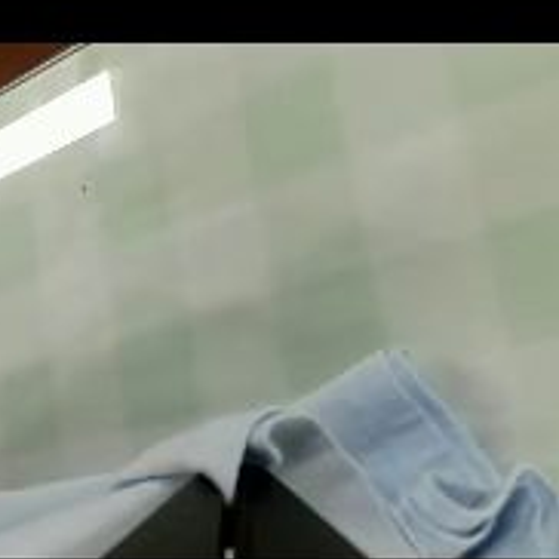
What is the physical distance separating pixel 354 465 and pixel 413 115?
0.406 feet

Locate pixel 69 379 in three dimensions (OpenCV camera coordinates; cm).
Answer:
(-9.5, 4.5, 31.1)

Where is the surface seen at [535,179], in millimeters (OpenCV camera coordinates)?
(82, -32, 237)

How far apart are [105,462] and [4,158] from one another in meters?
0.160

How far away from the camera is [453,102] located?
252 mm

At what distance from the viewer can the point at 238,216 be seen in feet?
0.931

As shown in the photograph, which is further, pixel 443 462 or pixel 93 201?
pixel 93 201

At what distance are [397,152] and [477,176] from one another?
0.097 feet

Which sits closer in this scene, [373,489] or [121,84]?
[373,489]

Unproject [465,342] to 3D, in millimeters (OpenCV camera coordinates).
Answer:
(62, 21, 239)

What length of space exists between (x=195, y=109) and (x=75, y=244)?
82mm

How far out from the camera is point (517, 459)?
0.227 metres

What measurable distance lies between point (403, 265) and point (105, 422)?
0.144 meters

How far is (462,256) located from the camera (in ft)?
0.797

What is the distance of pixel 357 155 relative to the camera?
26.5 cm

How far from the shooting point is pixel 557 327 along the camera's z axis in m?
0.227

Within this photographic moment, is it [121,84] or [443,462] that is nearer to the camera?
[443,462]

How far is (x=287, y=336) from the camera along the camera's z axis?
0.874 feet

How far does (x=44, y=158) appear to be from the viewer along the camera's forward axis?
33.4 centimetres

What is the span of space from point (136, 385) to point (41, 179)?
114 millimetres

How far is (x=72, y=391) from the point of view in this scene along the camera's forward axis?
30.9 centimetres
